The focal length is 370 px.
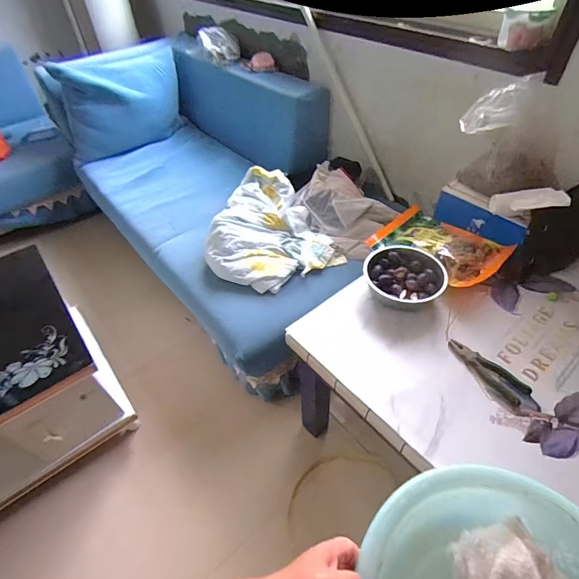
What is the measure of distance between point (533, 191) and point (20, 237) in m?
2.460

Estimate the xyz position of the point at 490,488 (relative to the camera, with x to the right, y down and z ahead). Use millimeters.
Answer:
(245, 242, 454)

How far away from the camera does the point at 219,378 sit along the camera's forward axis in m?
1.509

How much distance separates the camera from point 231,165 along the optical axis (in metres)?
1.949

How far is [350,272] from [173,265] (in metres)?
0.674

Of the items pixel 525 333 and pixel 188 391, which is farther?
pixel 188 391

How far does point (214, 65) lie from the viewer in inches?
77.66

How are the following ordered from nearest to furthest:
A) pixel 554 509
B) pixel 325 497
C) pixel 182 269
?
pixel 554 509
pixel 325 497
pixel 182 269

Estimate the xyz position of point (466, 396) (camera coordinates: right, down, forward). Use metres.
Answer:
(0.402, 0.243, 0.843)

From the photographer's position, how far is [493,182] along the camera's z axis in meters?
1.111

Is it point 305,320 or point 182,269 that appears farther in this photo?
point 182,269

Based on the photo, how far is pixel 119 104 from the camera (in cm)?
194.8

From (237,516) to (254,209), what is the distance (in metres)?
1.094

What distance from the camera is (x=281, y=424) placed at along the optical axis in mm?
1395

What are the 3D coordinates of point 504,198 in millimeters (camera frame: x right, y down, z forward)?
(619, -261, 1071)

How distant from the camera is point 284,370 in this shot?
1.345m

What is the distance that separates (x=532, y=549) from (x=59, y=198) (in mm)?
2622

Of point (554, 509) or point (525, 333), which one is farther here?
point (525, 333)

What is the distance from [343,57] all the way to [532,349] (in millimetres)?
1326

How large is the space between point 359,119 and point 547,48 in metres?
0.708

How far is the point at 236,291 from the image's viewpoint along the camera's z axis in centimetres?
128.5

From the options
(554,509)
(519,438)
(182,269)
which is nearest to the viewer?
(554,509)

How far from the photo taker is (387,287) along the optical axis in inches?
40.65
